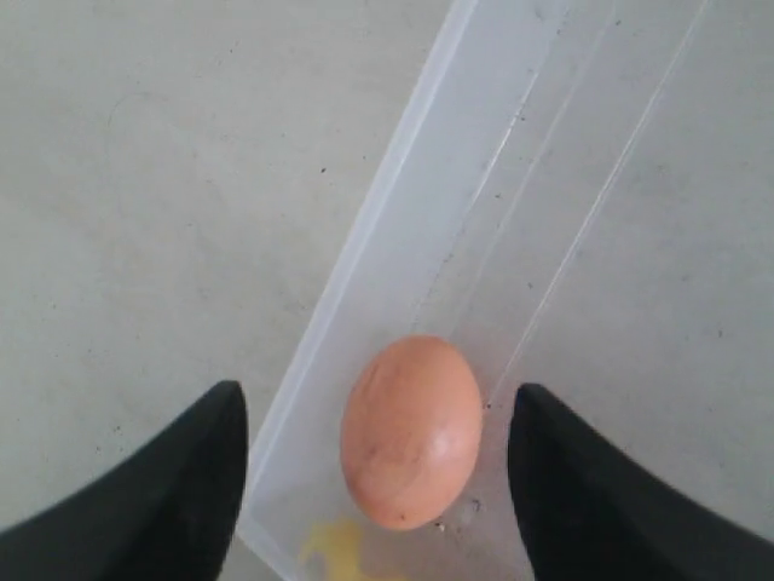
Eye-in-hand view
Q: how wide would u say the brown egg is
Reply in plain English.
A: Around 0.041 m across.
